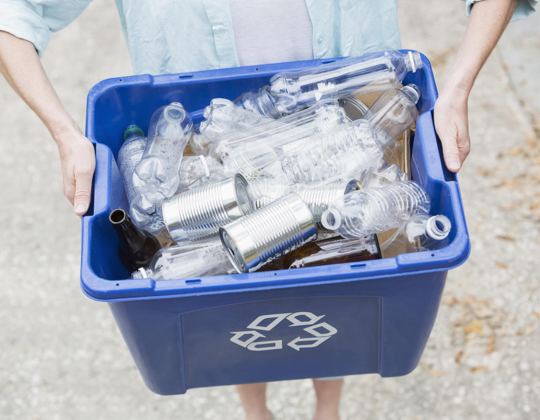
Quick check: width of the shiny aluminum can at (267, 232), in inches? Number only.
2.4

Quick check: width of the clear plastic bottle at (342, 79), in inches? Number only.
2.1

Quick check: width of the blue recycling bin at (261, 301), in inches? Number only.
18.1

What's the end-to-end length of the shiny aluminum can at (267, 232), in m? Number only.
0.107

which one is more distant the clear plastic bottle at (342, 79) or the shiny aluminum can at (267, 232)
clear plastic bottle

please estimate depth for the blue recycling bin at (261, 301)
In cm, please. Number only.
99.0

